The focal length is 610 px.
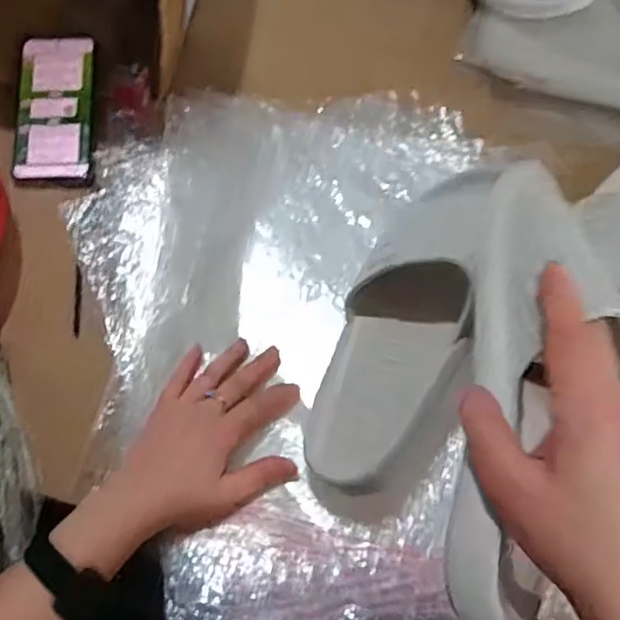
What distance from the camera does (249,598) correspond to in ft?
1.38

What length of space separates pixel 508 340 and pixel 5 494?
363mm

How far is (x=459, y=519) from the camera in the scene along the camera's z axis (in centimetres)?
31.4

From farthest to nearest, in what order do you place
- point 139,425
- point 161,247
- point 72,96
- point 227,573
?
point 72,96, point 161,247, point 139,425, point 227,573

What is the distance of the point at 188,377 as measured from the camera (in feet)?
1.60

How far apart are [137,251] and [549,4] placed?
516 millimetres

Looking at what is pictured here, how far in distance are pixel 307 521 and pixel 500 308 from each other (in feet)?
0.68

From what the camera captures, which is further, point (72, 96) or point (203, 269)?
point (72, 96)

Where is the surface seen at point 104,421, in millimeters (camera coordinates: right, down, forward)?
(-166, 91, 465)

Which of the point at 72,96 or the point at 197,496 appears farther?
the point at 72,96

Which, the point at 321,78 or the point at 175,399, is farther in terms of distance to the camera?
the point at 321,78

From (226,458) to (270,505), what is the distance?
49 mm

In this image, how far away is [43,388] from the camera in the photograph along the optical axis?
666mm

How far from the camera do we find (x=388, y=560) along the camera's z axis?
0.45 metres

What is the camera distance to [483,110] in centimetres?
69.7

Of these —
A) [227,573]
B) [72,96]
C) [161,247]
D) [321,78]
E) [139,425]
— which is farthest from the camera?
[321,78]

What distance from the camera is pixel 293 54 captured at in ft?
2.29

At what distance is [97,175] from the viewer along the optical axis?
0.57 metres

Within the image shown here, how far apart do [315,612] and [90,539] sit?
6.64 inches

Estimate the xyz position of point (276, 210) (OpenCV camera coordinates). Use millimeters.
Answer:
(-37, -88, 578)

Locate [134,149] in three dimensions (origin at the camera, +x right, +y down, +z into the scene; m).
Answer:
(-0.167, -0.144, 0.563)

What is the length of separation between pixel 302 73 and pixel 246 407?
396 mm

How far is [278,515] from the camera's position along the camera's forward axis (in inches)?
17.62
